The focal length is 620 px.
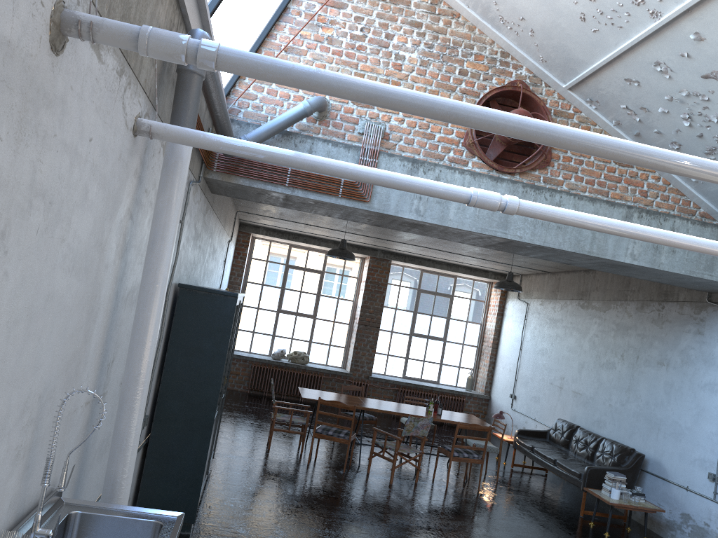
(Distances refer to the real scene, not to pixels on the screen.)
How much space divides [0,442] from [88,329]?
96 centimetres

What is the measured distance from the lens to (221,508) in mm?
6650

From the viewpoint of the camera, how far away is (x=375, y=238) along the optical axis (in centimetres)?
1307

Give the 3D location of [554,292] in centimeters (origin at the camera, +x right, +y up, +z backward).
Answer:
(413, -50, -1314)

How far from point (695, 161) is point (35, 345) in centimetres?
265

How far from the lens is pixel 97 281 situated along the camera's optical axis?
10.3ft

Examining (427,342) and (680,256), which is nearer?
(680,256)

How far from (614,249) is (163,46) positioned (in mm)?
6238

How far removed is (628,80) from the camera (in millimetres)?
6316

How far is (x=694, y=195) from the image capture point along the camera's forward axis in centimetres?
730

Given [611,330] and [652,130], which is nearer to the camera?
[652,130]

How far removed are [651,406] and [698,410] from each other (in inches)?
39.4

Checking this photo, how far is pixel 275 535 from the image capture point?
6160 millimetres

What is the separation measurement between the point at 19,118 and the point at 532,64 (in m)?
6.24

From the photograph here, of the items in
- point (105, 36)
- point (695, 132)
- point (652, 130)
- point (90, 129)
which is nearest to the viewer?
point (105, 36)

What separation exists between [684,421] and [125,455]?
7.81m

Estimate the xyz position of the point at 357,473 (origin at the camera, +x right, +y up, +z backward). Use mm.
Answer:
(-15, -2988, -9091)

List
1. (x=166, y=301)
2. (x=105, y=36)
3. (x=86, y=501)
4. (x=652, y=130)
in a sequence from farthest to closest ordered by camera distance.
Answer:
(x=652, y=130), (x=166, y=301), (x=86, y=501), (x=105, y=36)

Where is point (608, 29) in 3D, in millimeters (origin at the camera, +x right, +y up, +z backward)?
(2356, 2263, -5876)

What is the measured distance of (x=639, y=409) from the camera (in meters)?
9.61

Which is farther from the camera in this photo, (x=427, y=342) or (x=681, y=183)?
(x=427, y=342)

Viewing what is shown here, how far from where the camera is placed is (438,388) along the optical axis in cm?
1524

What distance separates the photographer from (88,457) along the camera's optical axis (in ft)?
12.1
